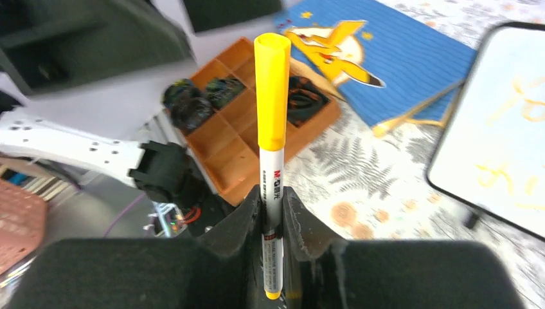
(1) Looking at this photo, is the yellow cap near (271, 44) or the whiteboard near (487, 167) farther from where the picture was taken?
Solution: whiteboard
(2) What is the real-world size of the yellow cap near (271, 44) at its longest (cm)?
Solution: 4.2
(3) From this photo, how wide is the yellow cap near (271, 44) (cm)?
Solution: 1.1
